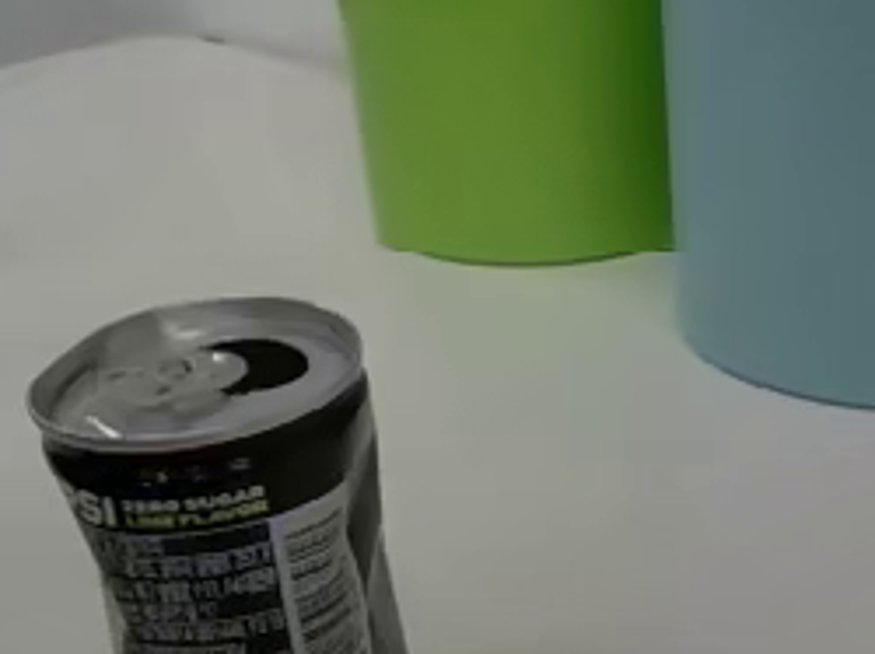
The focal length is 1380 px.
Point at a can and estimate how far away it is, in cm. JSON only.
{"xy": [229, 494], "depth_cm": 20.1}
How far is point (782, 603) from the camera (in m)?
0.320
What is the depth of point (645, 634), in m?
0.314
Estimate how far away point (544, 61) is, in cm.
47.7
